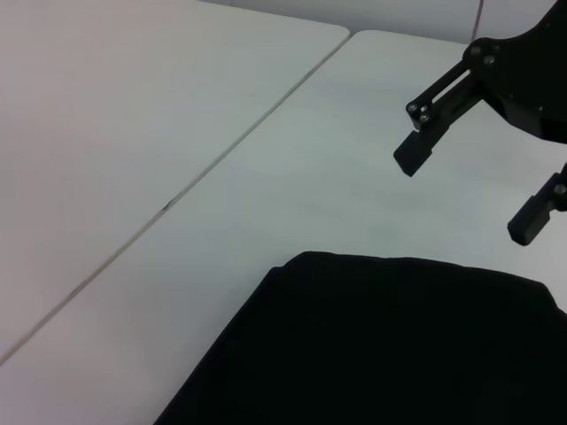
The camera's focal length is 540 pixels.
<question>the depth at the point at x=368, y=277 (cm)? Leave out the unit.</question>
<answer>35.0</answer>
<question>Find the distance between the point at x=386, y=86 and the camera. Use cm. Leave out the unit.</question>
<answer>62.0</answer>
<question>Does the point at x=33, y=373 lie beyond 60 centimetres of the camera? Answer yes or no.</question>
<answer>no</answer>
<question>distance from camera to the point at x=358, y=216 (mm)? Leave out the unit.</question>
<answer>434</answer>
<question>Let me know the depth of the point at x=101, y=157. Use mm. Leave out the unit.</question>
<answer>490</answer>
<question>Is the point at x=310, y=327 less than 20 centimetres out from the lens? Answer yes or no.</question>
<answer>no</answer>
